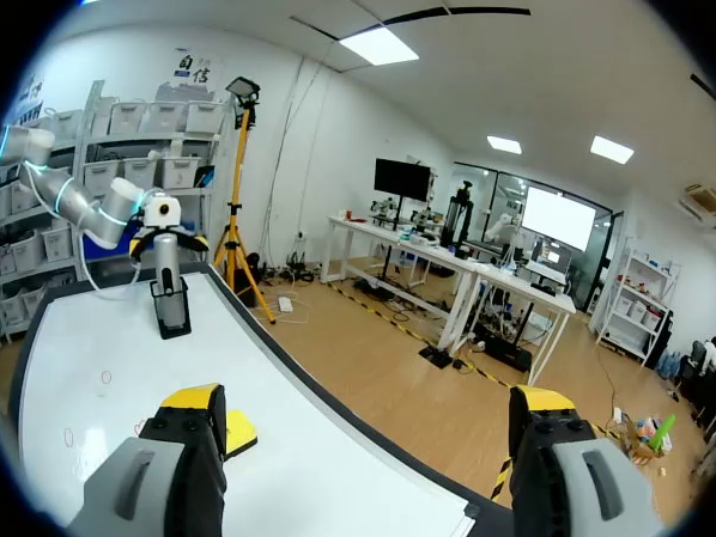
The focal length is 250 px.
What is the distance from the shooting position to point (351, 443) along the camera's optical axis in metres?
0.282

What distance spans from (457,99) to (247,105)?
111.31 inches

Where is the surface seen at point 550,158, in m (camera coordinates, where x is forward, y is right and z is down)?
(3.311, 3.483, -2.091)

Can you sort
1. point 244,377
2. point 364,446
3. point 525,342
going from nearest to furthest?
point 364,446
point 244,377
point 525,342

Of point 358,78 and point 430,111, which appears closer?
point 358,78

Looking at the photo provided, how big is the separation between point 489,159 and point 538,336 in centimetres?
438.5

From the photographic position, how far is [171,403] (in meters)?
0.062

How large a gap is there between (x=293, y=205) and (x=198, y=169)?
138.9 cm

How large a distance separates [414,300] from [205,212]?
7.023 ft

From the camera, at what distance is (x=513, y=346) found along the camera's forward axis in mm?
1949

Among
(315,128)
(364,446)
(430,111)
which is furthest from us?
(430,111)

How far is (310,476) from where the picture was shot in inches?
8.68

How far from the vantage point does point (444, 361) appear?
1.737m

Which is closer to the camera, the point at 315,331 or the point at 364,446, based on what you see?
the point at 364,446

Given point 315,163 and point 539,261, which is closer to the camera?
point 539,261

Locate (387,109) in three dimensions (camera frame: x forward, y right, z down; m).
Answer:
(3.396, 0.434, -2.517)

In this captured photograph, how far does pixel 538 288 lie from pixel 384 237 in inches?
51.83

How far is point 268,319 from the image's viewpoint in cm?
187.1

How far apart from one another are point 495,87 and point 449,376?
123.19 inches

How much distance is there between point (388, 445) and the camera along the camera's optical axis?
28.6 centimetres

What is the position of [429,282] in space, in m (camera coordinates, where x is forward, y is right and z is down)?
(3.573, 1.035, 0.205)

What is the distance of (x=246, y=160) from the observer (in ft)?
7.316

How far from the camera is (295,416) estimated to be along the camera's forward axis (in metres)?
0.308
